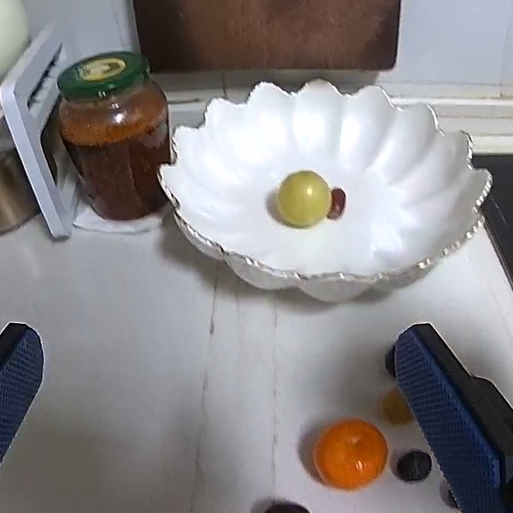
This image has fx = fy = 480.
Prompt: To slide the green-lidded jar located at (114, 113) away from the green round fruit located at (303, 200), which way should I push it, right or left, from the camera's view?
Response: Left.

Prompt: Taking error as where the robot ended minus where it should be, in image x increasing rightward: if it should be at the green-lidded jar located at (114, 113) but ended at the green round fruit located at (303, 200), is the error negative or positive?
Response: Positive.

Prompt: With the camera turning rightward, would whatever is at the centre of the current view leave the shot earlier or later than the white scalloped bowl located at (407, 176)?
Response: Earlier.

